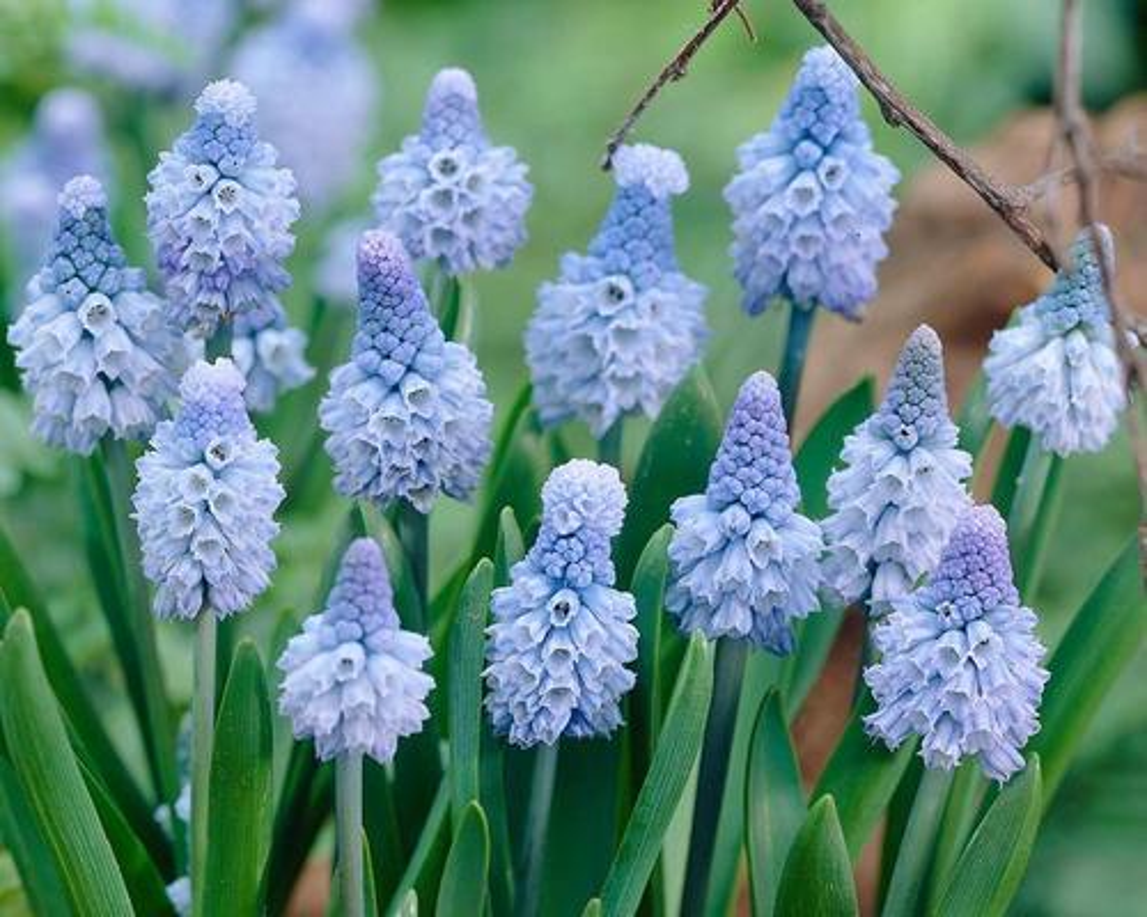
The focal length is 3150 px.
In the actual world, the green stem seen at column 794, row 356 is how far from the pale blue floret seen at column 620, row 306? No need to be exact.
around 35 millimeters
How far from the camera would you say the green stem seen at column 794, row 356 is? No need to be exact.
around 517 millimeters
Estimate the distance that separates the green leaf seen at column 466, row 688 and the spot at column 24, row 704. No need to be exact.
around 64 millimeters
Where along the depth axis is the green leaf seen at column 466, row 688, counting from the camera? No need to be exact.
around 465 millimeters
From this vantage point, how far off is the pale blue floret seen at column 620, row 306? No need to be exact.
around 499 millimeters
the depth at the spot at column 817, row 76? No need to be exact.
around 496 millimeters
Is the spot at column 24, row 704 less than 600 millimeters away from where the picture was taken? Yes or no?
yes
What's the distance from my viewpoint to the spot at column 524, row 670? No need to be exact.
around 457 millimeters
